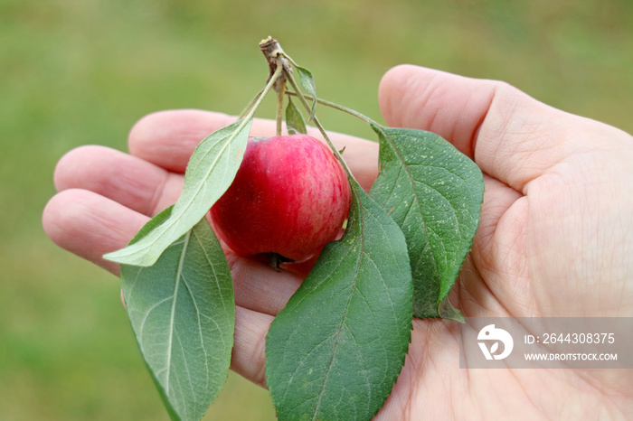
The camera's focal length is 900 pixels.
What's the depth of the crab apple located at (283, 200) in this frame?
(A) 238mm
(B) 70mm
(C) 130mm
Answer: (A) 238mm
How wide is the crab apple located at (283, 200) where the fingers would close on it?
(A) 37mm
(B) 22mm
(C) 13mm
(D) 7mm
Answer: (A) 37mm
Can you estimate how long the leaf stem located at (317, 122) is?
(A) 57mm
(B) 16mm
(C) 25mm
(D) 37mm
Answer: (D) 37mm
